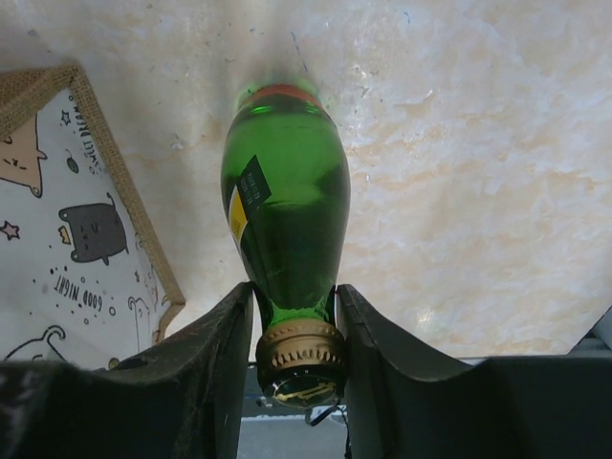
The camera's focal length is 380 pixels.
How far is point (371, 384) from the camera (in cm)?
7.6
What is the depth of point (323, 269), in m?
0.141
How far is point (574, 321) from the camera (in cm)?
43.1
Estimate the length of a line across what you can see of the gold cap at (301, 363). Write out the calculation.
Actual size ≈ 2.8 cm
Endpoints: (301, 318), (301, 407)
Size in pixels = 407 - 318 = 89 px
